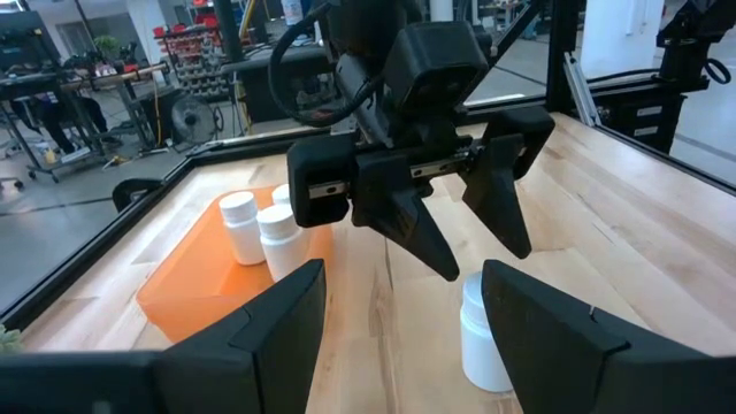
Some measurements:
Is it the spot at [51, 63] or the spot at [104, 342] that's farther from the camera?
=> The spot at [51, 63].
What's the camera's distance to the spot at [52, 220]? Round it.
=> 232 centimeters.
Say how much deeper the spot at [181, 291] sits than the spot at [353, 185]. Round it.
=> 9 centimeters.
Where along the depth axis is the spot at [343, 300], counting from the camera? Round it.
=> 32 centimeters.
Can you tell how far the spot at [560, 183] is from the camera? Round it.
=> 43 centimeters.
